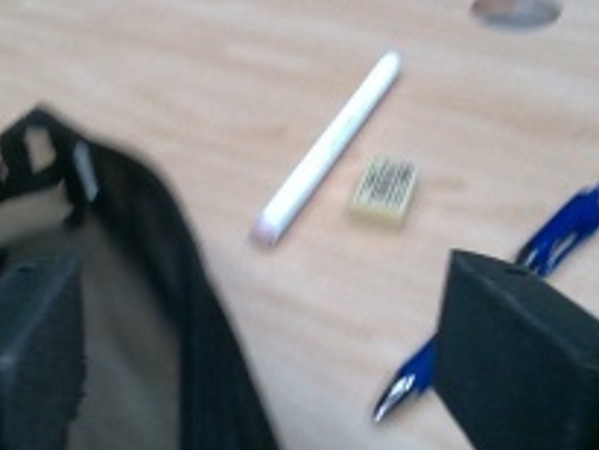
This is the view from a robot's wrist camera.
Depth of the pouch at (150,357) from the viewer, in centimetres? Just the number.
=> 22.6
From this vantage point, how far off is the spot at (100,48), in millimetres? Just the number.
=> 402
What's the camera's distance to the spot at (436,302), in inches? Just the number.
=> 10.1
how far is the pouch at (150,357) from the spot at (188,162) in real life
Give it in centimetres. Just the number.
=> 12.2
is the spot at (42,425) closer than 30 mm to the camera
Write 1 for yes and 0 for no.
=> 0
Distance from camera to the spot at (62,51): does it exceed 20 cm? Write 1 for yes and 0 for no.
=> 1
